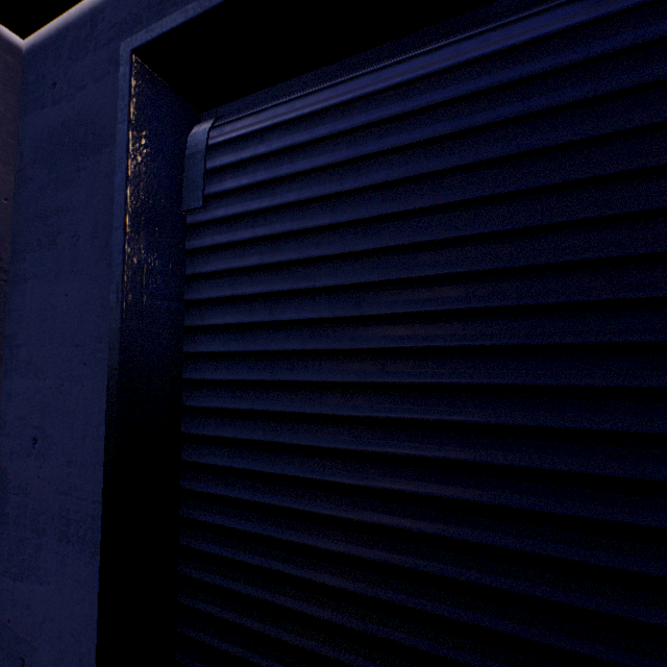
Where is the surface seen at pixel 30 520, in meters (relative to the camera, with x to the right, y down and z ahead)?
(-1.52, 0.94, 1.67)

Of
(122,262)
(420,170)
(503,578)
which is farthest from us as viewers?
(122,262)

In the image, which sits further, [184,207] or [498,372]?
[184,207]

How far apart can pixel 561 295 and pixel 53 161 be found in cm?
250

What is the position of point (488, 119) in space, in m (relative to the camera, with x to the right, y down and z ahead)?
(0.57, -0.79, 1.23)

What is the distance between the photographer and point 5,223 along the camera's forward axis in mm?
1897

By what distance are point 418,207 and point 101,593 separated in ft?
6.65

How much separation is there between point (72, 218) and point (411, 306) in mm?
1750

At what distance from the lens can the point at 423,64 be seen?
4.44 feet

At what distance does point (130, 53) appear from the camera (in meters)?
1.53

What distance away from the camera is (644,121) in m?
1.05

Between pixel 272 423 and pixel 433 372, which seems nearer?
pixel 433 372

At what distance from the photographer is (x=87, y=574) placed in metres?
1.48

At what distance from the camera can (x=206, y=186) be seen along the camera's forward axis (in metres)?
1.75

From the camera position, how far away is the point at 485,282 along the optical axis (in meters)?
1.20

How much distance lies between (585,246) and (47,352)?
7.87 ft

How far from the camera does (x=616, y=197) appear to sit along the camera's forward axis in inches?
41.9

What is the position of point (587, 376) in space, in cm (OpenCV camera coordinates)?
(81, 14, 106)

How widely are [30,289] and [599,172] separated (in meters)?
2.62

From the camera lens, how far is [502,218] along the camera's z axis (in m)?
1.19

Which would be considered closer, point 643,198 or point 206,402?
point 643,198

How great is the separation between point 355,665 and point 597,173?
1.97 metres

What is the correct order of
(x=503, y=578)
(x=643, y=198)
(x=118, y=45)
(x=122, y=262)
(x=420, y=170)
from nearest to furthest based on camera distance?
1. (x=643, y=198)
2. (x=503, y=578)
3. (x=420, y=170)
4. (x=122, y=262)
5. (x=118, y=45)
